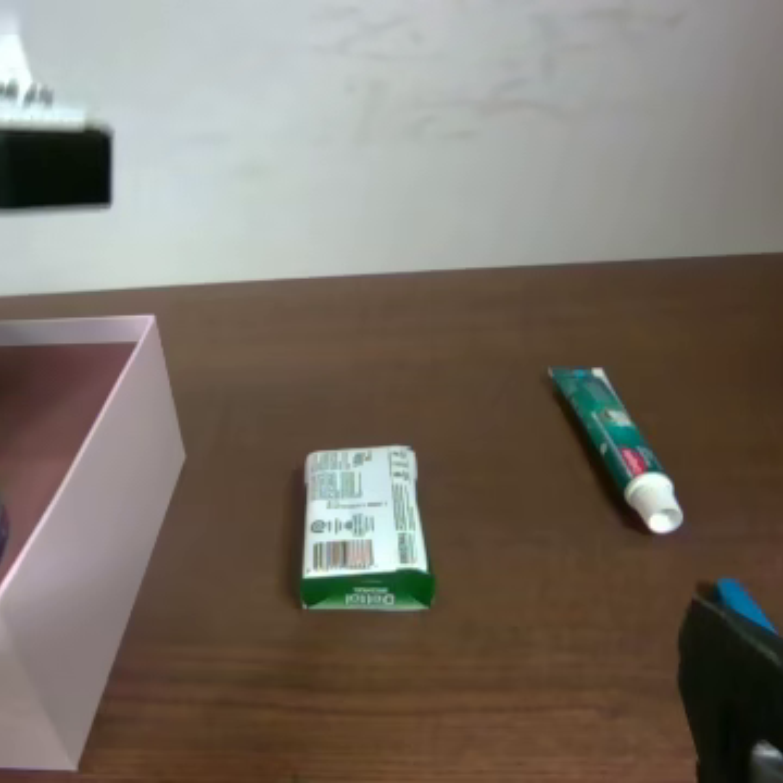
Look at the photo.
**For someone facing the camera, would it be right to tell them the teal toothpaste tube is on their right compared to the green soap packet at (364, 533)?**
no

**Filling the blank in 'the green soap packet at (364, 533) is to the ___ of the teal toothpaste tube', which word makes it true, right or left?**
left

